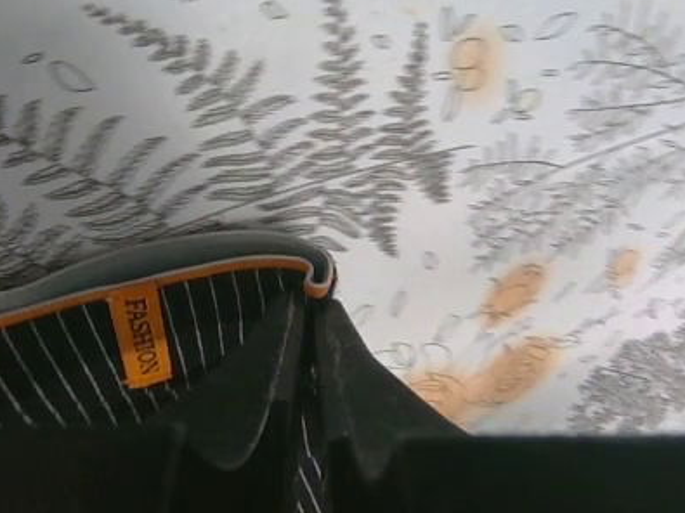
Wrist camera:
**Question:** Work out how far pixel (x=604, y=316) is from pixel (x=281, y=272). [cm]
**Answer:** Roughly 14.1 centimetres in a straight line.

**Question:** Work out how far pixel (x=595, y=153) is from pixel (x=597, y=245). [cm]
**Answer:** Roughly 3.6 centimetres in a straight line.

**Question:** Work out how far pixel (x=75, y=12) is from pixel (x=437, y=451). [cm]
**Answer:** Roughly 10.4 centimetres in a straight line.

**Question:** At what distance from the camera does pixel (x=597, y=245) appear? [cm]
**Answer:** About 21.7 centimetres from the camera.

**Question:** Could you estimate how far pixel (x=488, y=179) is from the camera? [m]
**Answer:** About 0.180 metres from the camera.

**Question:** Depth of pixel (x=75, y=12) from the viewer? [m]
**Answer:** Close to 0.113 metres.

